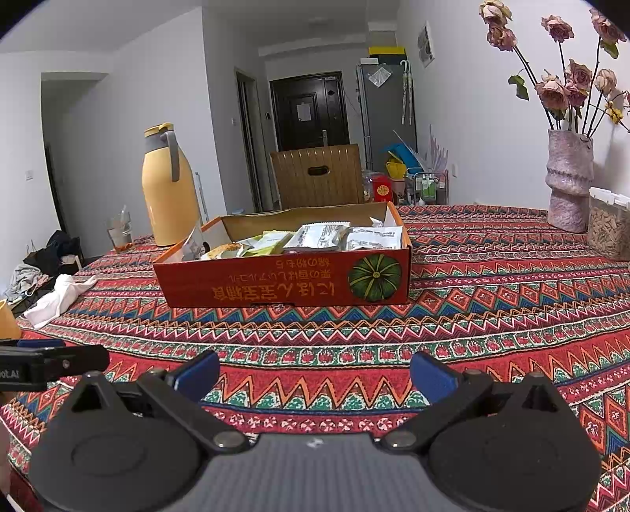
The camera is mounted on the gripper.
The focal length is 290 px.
the point at (x=412, y=230) or the point at (x=376, y=84) farther away: The point at (x=376, y=84)
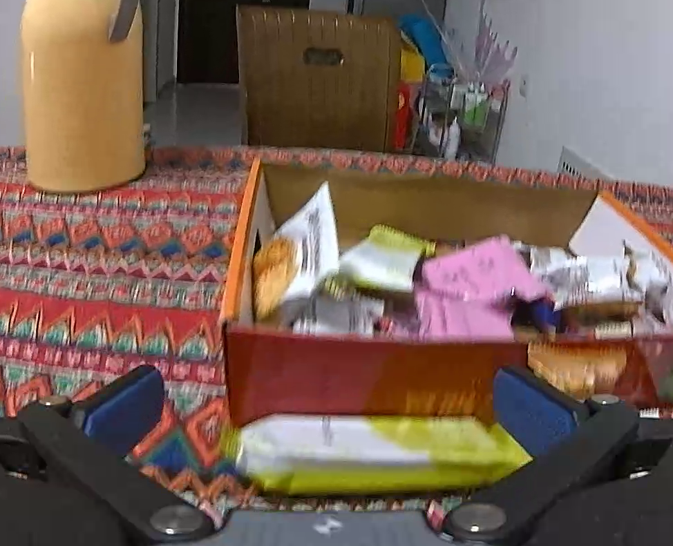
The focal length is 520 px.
the point at (x=625, y=163) or the point at (x=164, y=75) farther away: The point at (x=164, y=75)
